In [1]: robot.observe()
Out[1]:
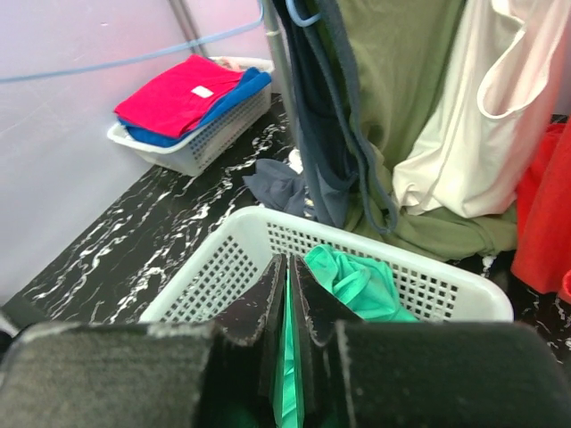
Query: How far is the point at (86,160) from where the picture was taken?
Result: 75.9 cm.
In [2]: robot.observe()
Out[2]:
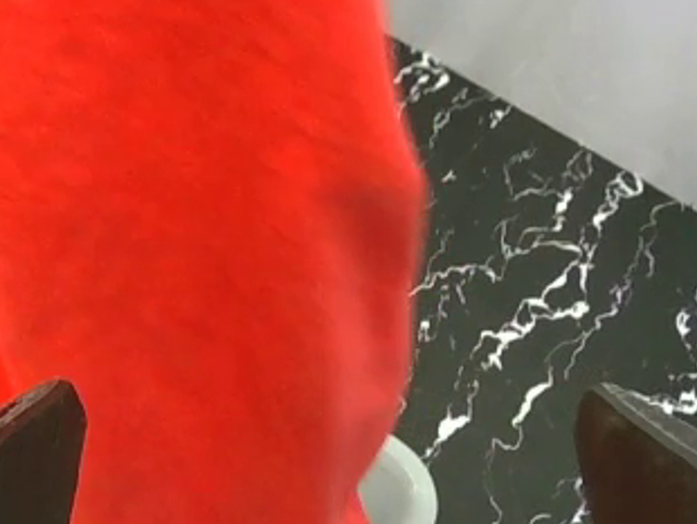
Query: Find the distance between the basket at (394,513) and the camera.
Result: 45.7 cm.
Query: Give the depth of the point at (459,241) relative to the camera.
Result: 71.8 cm.
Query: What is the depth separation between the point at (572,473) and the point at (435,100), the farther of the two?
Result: 22.6 cm.
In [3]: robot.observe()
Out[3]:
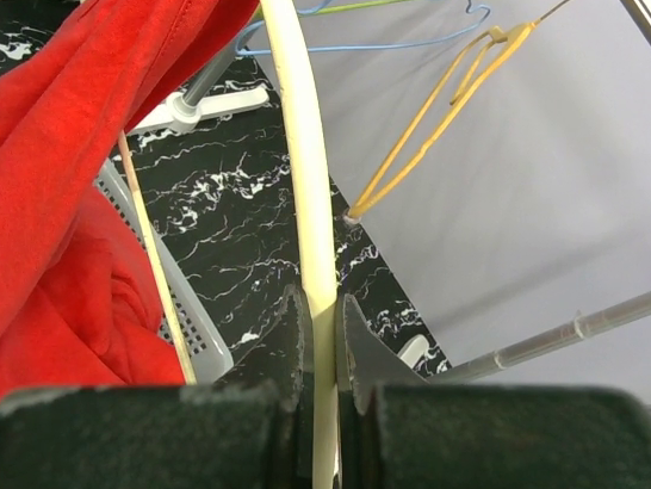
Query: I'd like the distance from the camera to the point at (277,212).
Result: 77.7 cm.
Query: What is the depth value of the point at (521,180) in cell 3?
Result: 69.5 cm.
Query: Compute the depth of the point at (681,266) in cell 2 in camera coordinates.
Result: 75.4 cm.
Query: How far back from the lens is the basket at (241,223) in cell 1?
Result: 48.6 cm.
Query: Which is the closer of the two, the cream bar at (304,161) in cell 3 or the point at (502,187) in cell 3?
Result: The cream bar at (304,161) in cell 3.
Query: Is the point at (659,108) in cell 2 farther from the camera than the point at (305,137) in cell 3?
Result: Yes.
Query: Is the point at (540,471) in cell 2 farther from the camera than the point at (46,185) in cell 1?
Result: No.
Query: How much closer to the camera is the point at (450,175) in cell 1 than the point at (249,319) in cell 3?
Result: 21.4 cm.
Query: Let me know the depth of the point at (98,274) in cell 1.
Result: 62.9 cm.
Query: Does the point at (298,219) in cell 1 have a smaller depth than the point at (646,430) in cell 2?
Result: No.
